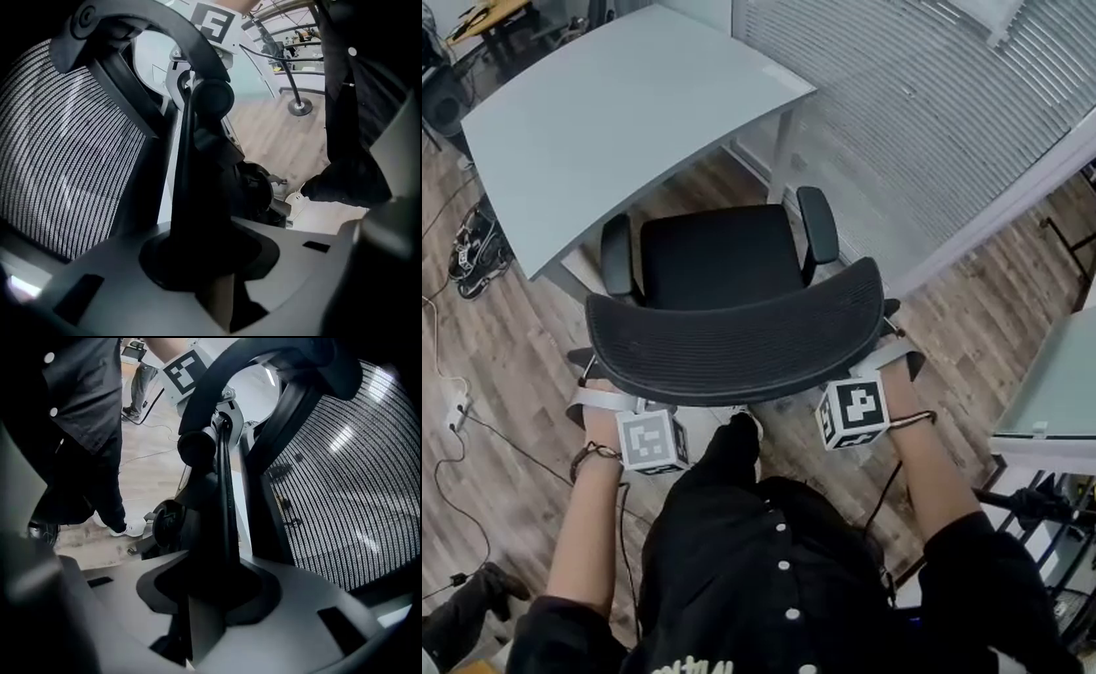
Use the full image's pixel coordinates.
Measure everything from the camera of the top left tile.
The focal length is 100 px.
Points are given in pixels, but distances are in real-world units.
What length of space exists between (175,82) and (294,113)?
4.261ft

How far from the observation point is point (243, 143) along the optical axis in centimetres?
127.7

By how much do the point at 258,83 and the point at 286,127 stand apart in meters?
0.713

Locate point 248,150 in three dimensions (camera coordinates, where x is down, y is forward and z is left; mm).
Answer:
(-218, 1189, -488)

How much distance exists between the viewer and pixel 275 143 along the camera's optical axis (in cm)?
94.5

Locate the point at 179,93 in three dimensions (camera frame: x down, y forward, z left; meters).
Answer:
(-0.133, 0.149, 0.054)

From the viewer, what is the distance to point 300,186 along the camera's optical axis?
0.674 m

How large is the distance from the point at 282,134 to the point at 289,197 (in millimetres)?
654

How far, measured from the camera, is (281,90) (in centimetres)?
97.3

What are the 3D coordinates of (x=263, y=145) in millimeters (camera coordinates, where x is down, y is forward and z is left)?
(-262, 1051, -624)

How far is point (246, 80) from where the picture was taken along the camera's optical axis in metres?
1.067

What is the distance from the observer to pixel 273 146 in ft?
3.139

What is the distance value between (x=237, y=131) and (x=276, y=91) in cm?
79.4

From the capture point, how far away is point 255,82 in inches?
40.15

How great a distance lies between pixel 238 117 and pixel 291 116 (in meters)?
0.807

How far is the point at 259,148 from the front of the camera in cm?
108.7

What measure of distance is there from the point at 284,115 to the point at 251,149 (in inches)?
22.74

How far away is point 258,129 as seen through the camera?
1157 millimetres
